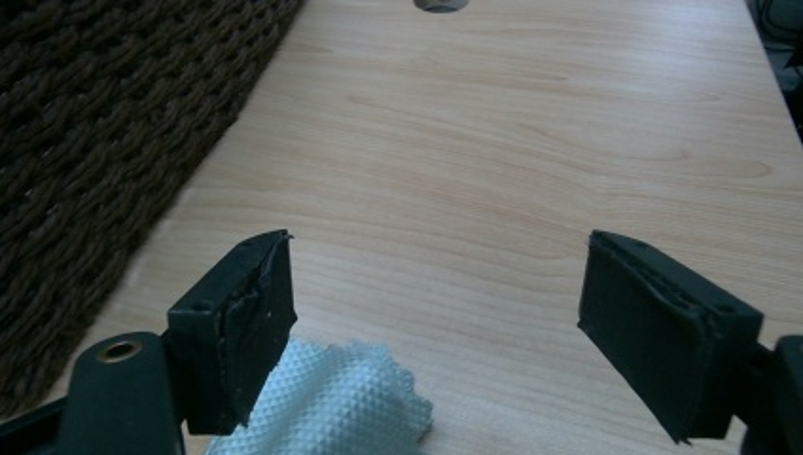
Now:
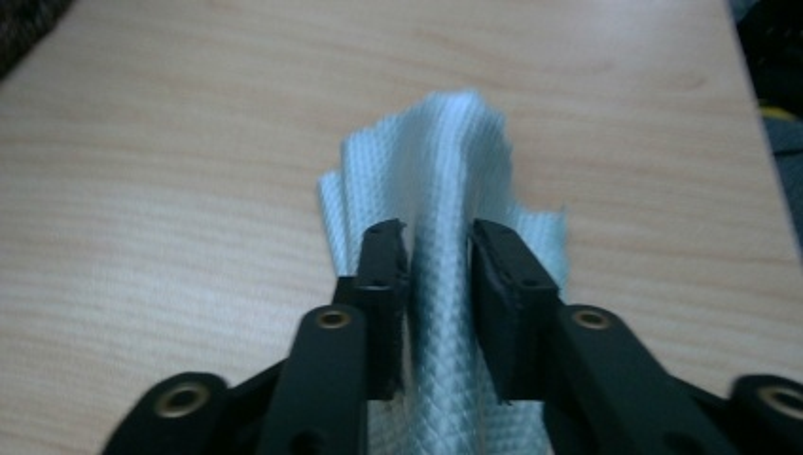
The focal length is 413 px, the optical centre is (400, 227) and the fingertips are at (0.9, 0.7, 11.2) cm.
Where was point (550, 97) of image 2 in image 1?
[636, 181]
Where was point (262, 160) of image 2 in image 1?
[407, 226]
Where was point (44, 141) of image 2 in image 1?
[240, 206]
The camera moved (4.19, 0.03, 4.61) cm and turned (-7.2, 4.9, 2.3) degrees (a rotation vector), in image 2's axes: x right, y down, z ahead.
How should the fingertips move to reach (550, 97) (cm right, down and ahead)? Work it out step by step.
Same point in image 1: (636, 181)
Lens distortion: small
With the camera's turn undone = (636, 181) rotated by (7.2, -4.9, -2.3) degrees = (593, 122)
Parallax in x = 593 − 550 = 43 px
Pixels from centre = 593 − 400 = 193 px
Depth = (focal length × move right − pixels from centre × move ahead) ÷ parallax = (413 × 4.19 − 193 × 4.61) ÷ 43 = (1730.47 − 889.73) ÷ 43 = 840.74 ÷ 43 = 19.6 cm
Right of the camera = (x − centre x) × depth ÷ focal length = (550 − 400) × 19.6 ÷ 413 = 7.1 cm
Down from the camera = (y − centre y) × depth ÷ focal length = (97 − 227) × 19.6 ÷ 413 = -6.2 cm
Offset = (right, down, depth) − fingertips = (7.1, -6.2, 19.6) − (0.9, 0.7, 11.2) = (6.2, -6.9, 8.4) cm
Between the fingers? no
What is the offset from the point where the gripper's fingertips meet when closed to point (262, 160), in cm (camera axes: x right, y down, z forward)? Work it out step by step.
Same point in image 1: (407, 226)
Lens distortion: small
With the camera's turn undone = (407, 226) rotated by (7.2, -4.9, -2.3) degrees = (370, 174)
Parallax in x = 370 − 262 = 108 px
Pixels from centre = 370 − 400 = -30 px
Depth = (focal length × move right − pixels from centre × move ahead) ÷ parallax = (413 × 4.19 − (-30) × 4.61) ÷ 108 = (1730.47 − (-138.3)) ÷ 108 = 1868.77 ÷ 108 = 17.3 cm
Right of the camera = (x − centre x) × depth ÷ focal length = (262 − 400) × 17.3 ÷ 413 = -5.8 cm
Down from the camera = (y − centre y) × depth ÷ focal length = (160 − 227) × 17.3 ÷ 413 = -2.8 cm
Offset = (right, down, depth) − fingertips = (-5.8, -2.8, 17.3) − (0.9, 0.7, 11.2) = (-6.7, -3.5, 6.1) cm
Between the fingers? no
